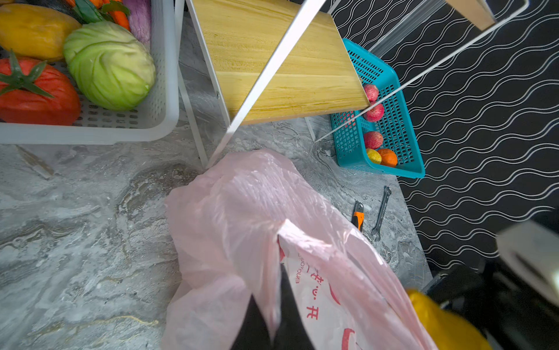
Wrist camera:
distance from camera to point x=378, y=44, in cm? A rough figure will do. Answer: 71 centimetres
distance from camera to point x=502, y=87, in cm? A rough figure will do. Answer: 48 centimetres
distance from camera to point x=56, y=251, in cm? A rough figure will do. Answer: 23 centimetres
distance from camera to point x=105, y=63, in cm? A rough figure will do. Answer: 23 centimetres
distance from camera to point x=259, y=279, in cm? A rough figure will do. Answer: 8 centimetres
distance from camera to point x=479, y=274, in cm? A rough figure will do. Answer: 18 centimetres
